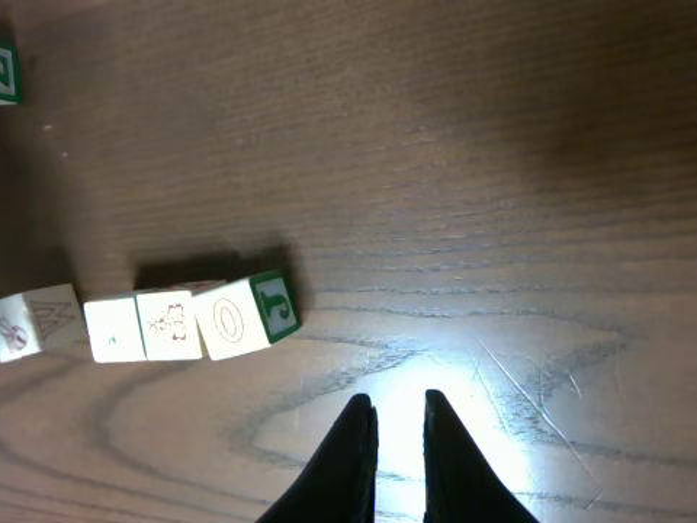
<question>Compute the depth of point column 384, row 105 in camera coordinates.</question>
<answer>I'd say 19.7cm.</answer>
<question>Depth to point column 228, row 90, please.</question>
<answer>Roughly 22.2cm from the viewpoint.</answer>
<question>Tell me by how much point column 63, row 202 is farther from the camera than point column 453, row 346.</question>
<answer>Depth difference is 6.6cm.</answer>
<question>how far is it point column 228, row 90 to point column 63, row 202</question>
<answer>Roughly 11.7cm in a straight line.</answer>
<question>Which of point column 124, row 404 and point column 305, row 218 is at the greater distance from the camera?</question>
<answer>Point column 124, row 404, it's more distant.</answer>
